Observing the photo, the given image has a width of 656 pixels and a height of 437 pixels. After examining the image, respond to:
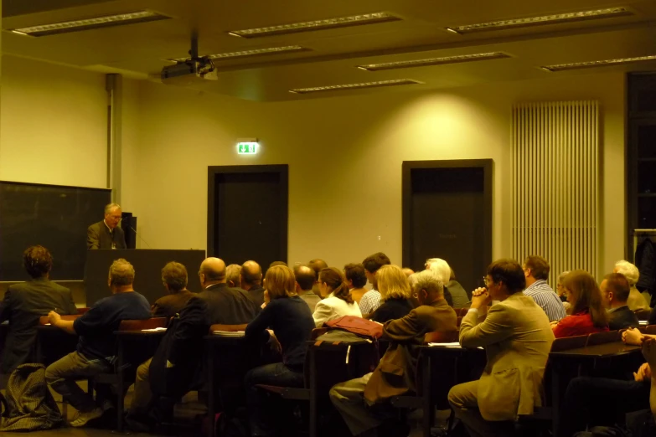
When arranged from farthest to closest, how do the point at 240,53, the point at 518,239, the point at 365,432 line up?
the point at 518,239
the point at 240,53
the point at 365,432

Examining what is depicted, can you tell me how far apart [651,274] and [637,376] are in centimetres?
458

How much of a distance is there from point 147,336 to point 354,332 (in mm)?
1605

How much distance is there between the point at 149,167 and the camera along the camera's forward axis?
492 inches

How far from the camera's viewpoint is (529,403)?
453 centimetres

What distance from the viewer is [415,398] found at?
5.08m

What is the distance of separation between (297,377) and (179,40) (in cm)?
328

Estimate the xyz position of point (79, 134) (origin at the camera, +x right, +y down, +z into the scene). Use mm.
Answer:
(-3263, -1104, 11547)

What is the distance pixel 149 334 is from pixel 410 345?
5.99ft

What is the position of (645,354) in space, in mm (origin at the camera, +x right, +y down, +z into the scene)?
(1523, 653, 4223)

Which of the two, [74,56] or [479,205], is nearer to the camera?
[74,56]

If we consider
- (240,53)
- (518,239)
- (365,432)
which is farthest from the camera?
(518,239)

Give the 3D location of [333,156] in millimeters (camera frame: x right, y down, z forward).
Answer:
(64, -786, 11234)

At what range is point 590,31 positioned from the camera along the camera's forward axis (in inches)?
268

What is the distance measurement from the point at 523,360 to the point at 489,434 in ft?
1.55

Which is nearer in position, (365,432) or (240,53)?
(365,432)

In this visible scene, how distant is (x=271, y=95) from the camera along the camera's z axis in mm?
10062

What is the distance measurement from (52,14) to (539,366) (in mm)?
4378

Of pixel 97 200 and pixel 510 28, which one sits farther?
pixel 97 200

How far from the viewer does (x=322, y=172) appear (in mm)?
11312

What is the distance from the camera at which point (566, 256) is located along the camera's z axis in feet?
31.9

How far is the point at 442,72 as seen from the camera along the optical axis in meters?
8.53

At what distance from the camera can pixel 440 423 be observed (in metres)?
6.50
